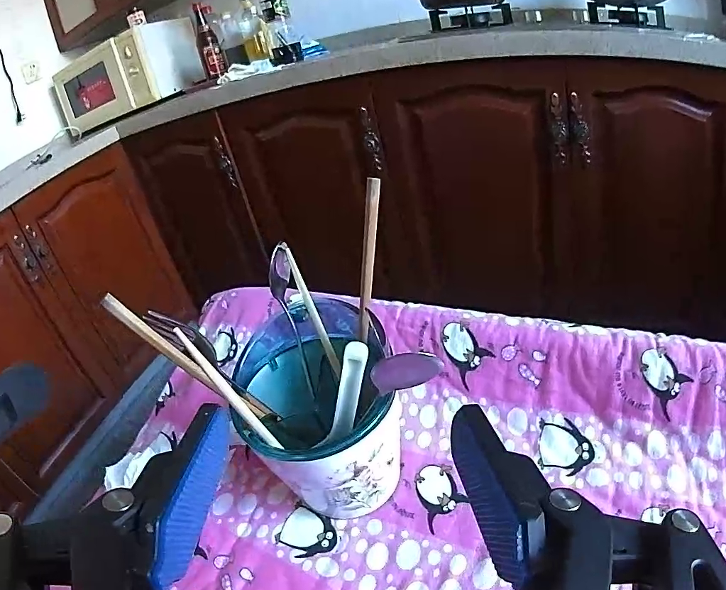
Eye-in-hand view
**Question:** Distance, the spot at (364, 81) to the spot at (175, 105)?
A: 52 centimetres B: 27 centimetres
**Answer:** A

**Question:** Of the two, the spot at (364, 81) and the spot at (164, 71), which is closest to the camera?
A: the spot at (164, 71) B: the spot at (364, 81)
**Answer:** B

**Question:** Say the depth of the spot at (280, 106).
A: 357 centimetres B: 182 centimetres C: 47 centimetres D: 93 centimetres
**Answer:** D

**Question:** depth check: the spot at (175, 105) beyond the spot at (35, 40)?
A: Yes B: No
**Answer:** B

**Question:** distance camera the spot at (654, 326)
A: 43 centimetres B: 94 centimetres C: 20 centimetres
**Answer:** B

